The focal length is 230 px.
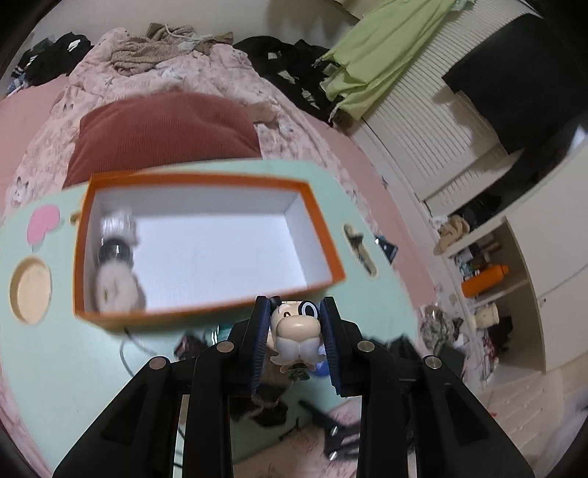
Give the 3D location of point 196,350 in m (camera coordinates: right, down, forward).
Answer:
(-0.093, 0.102, 0.189)

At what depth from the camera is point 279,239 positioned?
326mm

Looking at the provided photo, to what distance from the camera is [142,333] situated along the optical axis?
0.630 feet

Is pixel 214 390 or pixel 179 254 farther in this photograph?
pixel 179 254

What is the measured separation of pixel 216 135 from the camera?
0.319 m

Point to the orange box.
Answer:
(206, 312)

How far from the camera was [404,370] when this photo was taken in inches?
2.51

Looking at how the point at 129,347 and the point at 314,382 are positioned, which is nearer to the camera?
the point at 129,347

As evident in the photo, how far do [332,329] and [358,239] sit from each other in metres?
0.340

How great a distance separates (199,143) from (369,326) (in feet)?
1.283

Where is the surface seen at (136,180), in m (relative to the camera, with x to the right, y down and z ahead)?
(-0.161, -0.068, 0.186)

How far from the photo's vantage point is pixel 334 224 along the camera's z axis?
39.9 centimetres

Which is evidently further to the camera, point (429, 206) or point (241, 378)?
point (429, 206)

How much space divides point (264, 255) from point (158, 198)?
155 millimetres

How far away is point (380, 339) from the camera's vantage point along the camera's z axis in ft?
1.082

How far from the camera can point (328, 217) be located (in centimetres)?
40.2

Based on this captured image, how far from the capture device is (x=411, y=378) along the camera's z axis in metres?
0.060

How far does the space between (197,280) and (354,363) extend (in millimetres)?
218
